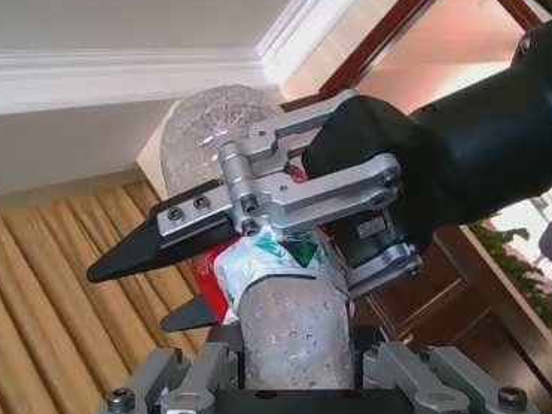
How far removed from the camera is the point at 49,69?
2.110 metres

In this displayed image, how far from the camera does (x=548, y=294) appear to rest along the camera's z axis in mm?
2193

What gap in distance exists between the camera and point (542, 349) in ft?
6.506

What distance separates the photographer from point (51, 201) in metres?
2.743

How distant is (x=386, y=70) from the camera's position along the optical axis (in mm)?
2434

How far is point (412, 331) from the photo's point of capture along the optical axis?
2188mm

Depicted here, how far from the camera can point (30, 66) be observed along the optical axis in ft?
6.771

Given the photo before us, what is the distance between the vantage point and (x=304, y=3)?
2.560 m
